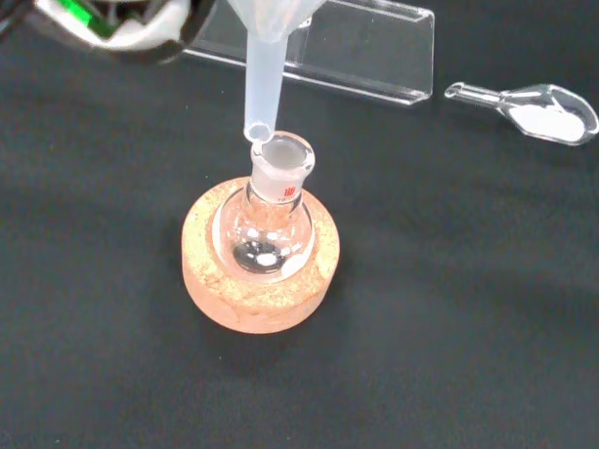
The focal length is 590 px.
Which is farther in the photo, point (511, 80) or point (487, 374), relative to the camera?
point (511, 80)

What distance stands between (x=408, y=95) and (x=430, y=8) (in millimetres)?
109

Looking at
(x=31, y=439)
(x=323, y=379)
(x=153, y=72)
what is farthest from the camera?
(x=153, y=72)

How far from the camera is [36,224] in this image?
311 millimetres

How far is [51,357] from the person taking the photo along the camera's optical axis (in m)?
0.275

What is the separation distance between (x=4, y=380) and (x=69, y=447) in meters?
0.043

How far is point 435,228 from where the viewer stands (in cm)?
35.4

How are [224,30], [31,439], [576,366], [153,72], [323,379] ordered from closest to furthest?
[31,439] → [323,379] → [576,366] → [153,72] → [224,30]

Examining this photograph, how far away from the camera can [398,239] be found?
1.132ft

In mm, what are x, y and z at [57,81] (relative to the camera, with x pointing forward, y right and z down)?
(368, -147, -87)

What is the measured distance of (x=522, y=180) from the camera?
0.389 m

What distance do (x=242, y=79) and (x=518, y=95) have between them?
0.187 metres

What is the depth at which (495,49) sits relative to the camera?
18.14 inches

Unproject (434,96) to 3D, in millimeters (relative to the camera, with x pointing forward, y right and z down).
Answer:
(419, 94, -90)

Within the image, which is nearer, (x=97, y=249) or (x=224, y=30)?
(x=97, y=249)

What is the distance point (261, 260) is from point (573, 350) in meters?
0.179

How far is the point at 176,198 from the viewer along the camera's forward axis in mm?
335

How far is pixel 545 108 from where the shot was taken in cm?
41.6

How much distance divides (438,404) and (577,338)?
0.310ft

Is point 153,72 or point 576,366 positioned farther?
point 153,72

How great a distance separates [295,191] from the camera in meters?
0.256

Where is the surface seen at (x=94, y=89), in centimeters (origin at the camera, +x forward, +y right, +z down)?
(36.9, -12.5, -8.3)

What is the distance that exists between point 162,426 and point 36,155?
0.550 ft
